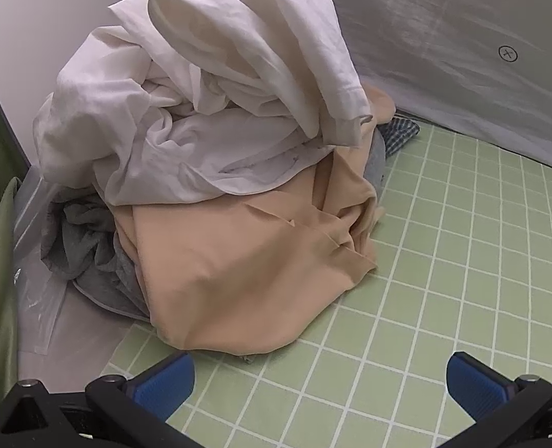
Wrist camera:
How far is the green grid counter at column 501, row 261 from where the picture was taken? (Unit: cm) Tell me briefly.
It's about 37.1 centimeters away.
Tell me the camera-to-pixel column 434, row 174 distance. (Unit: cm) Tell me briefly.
Roughly 48.1 centimeters.
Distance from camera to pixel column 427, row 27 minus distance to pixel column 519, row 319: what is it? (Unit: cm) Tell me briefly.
Pixel column 427, row 27 sits 16.8 centimeters further back.
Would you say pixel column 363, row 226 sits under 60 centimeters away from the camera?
yes
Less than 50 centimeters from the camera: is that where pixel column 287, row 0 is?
yes
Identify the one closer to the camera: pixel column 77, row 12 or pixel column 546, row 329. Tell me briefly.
Pixel column 546, row 329, by the look of it.
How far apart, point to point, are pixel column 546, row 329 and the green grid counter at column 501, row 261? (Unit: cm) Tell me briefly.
The distance is about 9.5 centimeters.
